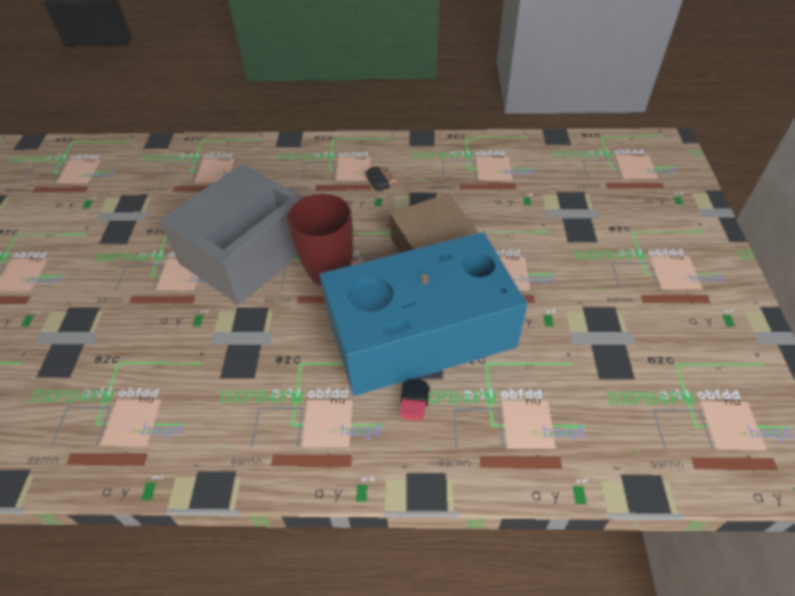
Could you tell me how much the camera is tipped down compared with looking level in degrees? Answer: 51°
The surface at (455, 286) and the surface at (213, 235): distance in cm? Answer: 26 cm
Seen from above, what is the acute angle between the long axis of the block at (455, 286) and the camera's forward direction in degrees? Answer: 73°
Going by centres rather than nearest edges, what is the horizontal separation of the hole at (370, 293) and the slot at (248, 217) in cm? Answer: 17 cm
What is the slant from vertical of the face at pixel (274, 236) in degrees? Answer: 0°
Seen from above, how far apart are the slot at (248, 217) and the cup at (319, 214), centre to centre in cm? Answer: 8 cm
